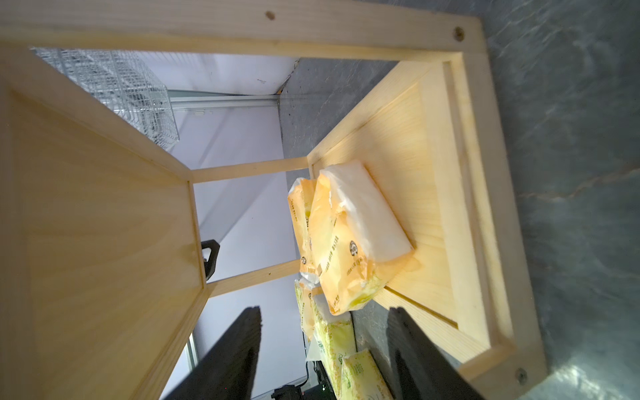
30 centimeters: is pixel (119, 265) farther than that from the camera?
no
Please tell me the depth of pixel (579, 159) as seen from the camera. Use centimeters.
About 9 centimeters.
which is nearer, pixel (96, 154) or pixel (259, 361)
Pixel (96, 154), by the look of it.
